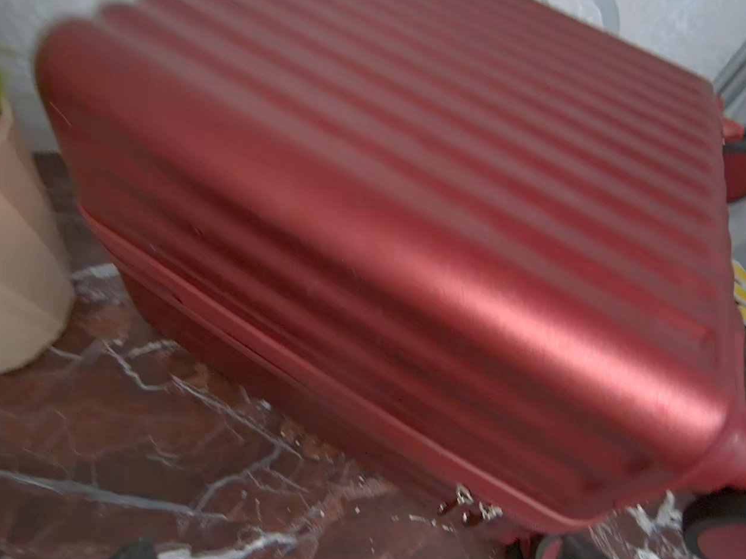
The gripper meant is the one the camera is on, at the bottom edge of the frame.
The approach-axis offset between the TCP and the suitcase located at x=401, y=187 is one hundred thirty-six millimetres.
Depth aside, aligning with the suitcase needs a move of twenty-three millimetres to the right and sixty millimetres up.
